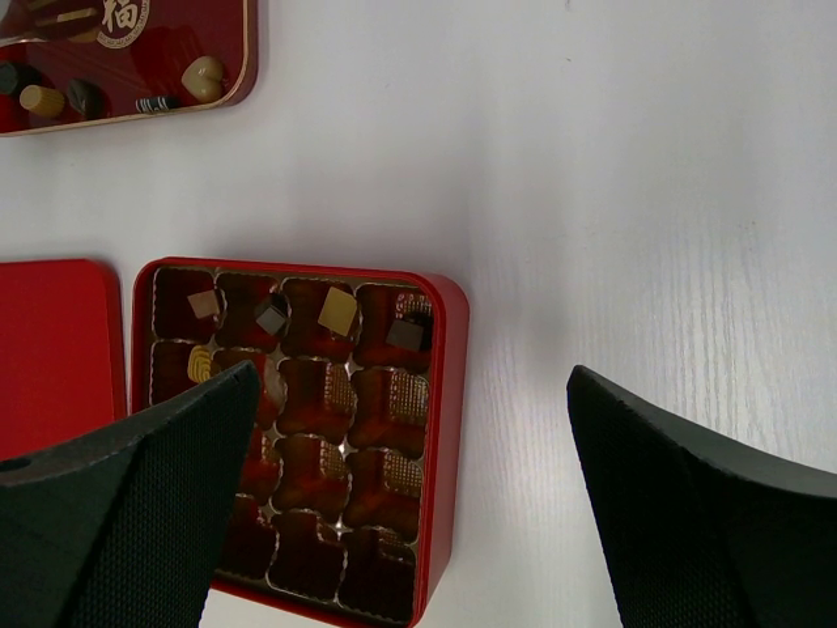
Operator: Does nudging the tan square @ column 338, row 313 on its left side, as the camera sees it, move it closer or farther, relative to the red lid?
Robot: farther
Operator: If a gripper meant to grasp the leftmost of the red lid or the tan square in the image slipped onto the other one, which did it end up grasping?
Robot: the tan square
